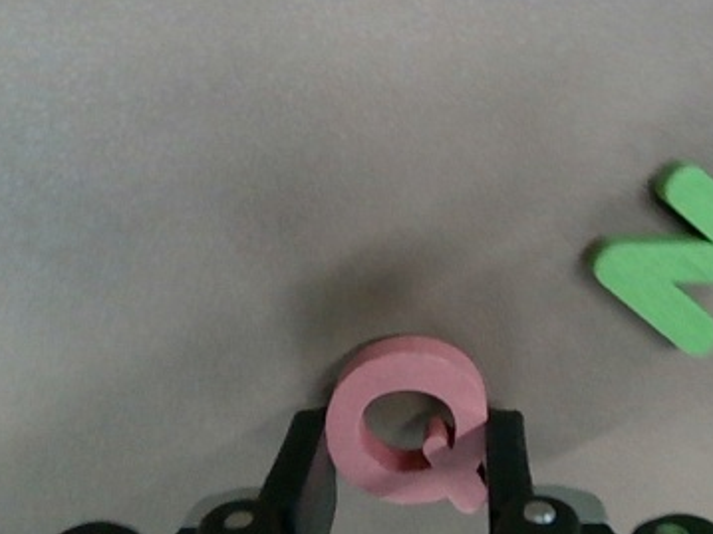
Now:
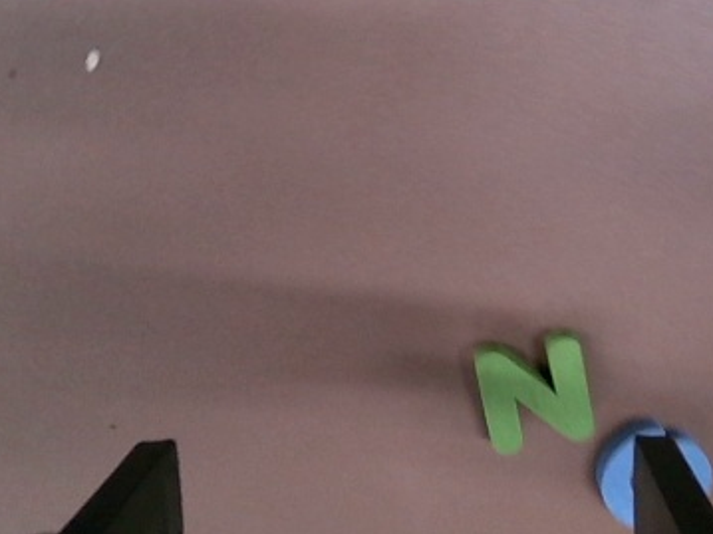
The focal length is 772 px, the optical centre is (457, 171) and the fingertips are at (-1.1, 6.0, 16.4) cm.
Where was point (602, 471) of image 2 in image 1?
out of view
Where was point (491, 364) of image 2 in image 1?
[614, 264]
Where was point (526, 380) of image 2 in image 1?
[667, 253]
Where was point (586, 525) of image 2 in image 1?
out of view
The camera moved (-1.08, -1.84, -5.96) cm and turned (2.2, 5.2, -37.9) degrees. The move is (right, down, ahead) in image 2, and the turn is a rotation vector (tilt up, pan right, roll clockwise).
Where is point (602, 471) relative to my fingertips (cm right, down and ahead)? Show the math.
In image 1: out of view, so can't triangulate
Estimated depth ≈ 21.7 cm
Right of the camera = (x − centre x) × depth / focal length = (602 − 457) × 21.7 / 772 = 4.1 cm
Down from the camera = (y − centre y) × depth / focal length = (471 − 171) × 21.7 / 772 = 8.4 cm
From the fingertips = (right, down, depth) − fingertips = (4.1, 8.4, 21.7) − (-1.1, 6.0, 16.4) = (5.2, 2.4, 5.3) cm
Would the fingertips close on that exact spot? no
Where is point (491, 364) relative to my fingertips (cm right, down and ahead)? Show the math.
In image 1: (614, 264)
Lens distortion: small
With the camera's turn undone = (614, 264) rotated by (-2.2, -5.2, 37.9) degrees = (449, 346)
Parallax in x = 449 − 491 = -42 px
Pixels from centre = 449 − 457 = -8 px
Depth = (focal length × move right − pixels from centre × move ahead) / parallax = (772 × (-1.08) − (-8) × (-5.96)) / (-42) = (-833.76 − 47.68) / (-42) = -881.44 / (-42) = 21.0 cm
Right of the camera = (x − centre x) × depth / focal length = (491 − 457) × 21.0 / 772 = 0.9 cm
Down from the camera = (y − centre y) × depth / focal length = (364 − 171) × 21.0 / 772 = 5.2 cm
From the fingertips = (right, down, depth) − fingertips = (0.9, 5.2, 21.0) − (-1.1, 6.0, 16.4) = (2.0, -0.8, 4.6) cm
Would the fingertips close on that exact spot? no
